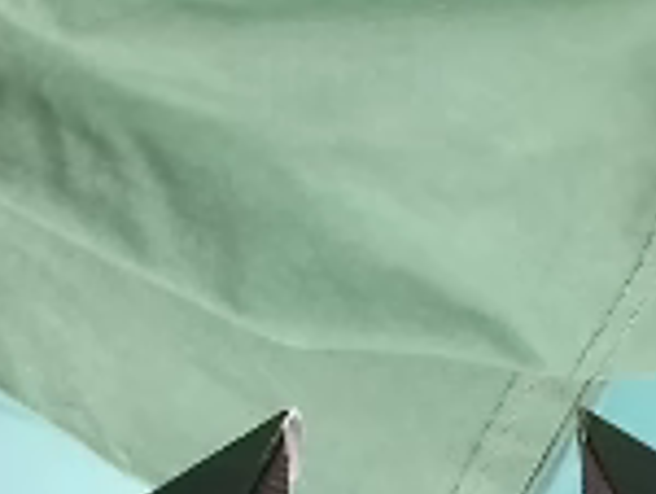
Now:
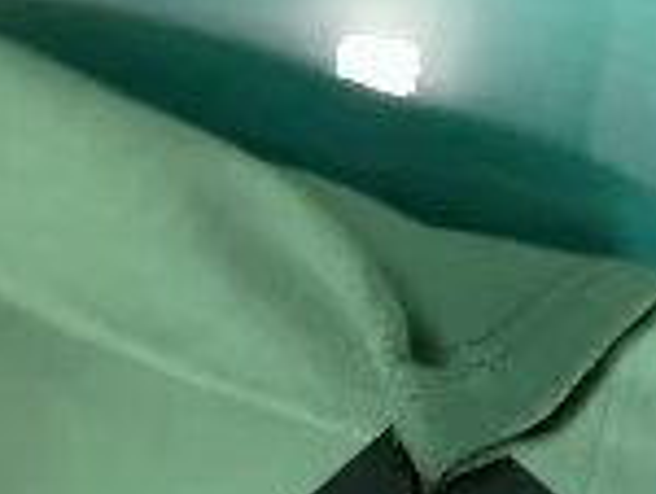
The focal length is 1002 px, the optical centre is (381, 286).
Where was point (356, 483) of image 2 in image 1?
on the gripper
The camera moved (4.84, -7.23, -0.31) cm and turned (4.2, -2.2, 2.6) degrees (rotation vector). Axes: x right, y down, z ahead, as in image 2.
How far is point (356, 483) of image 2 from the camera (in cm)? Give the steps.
Same point in image 1: it moves with the camera, so can't triangulate
Estimated depth ≈ 13.5 cm
